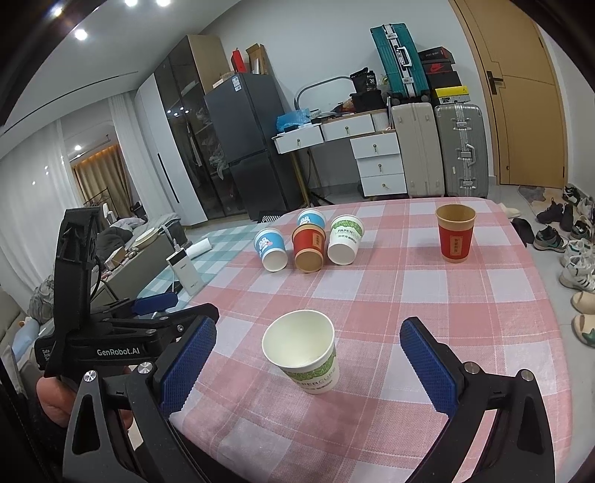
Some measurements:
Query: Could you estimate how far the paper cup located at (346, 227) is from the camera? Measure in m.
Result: 0.442 m
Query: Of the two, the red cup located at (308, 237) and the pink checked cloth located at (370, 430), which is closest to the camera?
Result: the pink checked cloth
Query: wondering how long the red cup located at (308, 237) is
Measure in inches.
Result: 4.1 in
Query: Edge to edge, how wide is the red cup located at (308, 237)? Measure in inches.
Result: 2.4 in
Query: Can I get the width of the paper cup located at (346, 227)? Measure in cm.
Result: 6.0 cm
